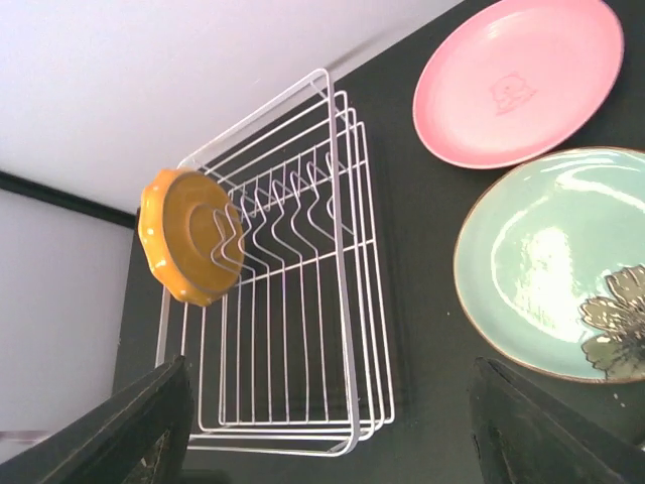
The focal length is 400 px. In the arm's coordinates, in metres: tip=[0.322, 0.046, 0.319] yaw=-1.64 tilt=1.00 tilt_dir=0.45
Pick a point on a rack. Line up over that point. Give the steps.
Rack: pixel (289, 357)
Spot straight below the gripper: (559, 389)
Gap right in the image ~ -0.306 m
Gap up in the image ~ 0.041 m
Image right, in the arm's axes = (cos(yaw), sin(yaw)) = (cos(-1.64), sin(-1.64)) = (-0.069, -0.998)
Image up, in the arm's axes = (-sin(yaw), cos(yaw)) = (0.998, -0.069)
Move = gap right * image right + gap up * image up = -0.306 * (-0.069, -0.998) + 0.041 * (0.998, -0.069) = (0.062, 0.303) m
New position = tip + move = (0.322, 0.046) + (0.062, 0.303) = (0.384, 0.349) m
Distance to move = sqrt(0.062**2 + 0.303**2) = 0.309 m
Lined up to begin with (within 0.02 m)? 0.309 >= 0.02, so no
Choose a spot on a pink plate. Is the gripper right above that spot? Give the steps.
Pink plate: pixel (518, 78)
Spot straight below the gripper: (559, 389)
Gap right in the image ~ 0.021 m (measured parallel to the ground, though from here the point appears left of the landing spot)
Gap up in the image ~ 0.311 m
Image right, in the arm's axes = (cos(yaw), sin(yaw)) = (cos(-1.64), sin(-1.64)) = (-0.069, -0.998)
Image up, in the arm's axes = (-sin(yaw), cos(yaw)) = (0.998, -0.069)
Move = gap right * image right + gap up * image up = 0.021 * (-0.069, -0.998) + 0.311 * (0.998, -0.069) = (0.309, -0.042) m
New position = tip + move = (0.322, 0.046) + (0.309, -0.042) = (0.631, 0.004) m
Distance to move = sqrt(0.309**2 + (-0.042)**2) = 0.312 m
Lined up (within 0.02 m)? 0.312 >= 0.02, so no
